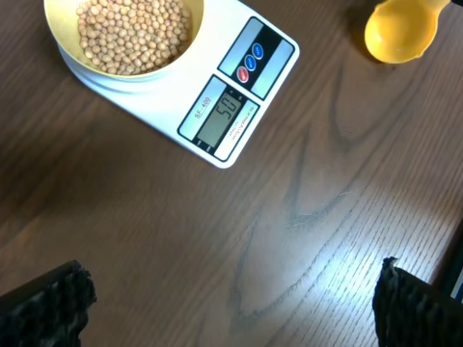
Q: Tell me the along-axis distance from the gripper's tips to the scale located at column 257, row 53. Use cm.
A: Roughly 26.1 cm ahead of the tips.
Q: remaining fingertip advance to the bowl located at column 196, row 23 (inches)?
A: Around 8.8 in to go.
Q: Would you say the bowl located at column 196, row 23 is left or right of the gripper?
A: Looks like left.
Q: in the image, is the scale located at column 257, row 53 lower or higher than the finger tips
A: The scale located at column 257, row 53 is higher in the image.
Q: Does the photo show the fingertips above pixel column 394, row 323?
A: Yes.
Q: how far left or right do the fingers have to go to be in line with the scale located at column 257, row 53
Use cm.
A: My estimate is 2.1 cm right.
